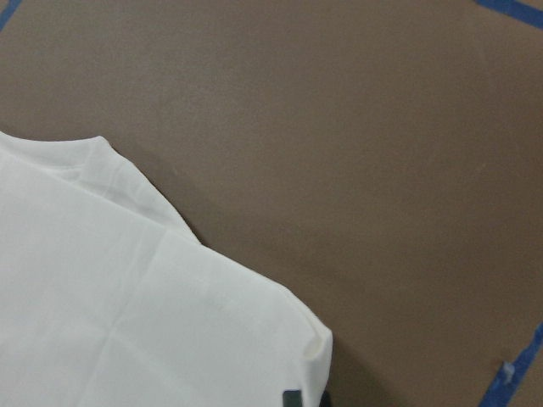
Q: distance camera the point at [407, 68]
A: 22 cm
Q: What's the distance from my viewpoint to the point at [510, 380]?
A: 18 cm
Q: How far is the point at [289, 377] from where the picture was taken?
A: 18 cm
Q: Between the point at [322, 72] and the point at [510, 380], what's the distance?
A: 18 cm
